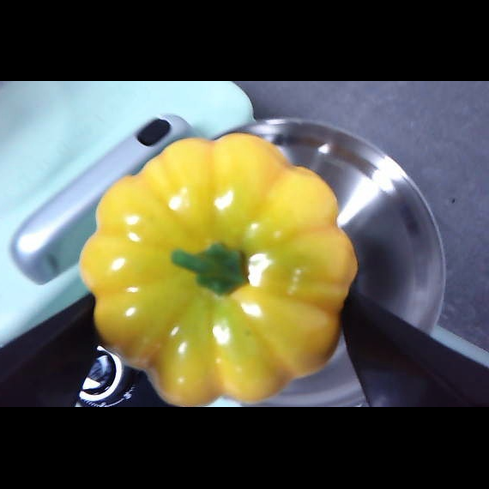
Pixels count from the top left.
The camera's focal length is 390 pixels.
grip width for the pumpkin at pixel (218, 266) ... 71 millimeters
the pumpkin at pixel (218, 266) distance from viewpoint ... 100 millimeters
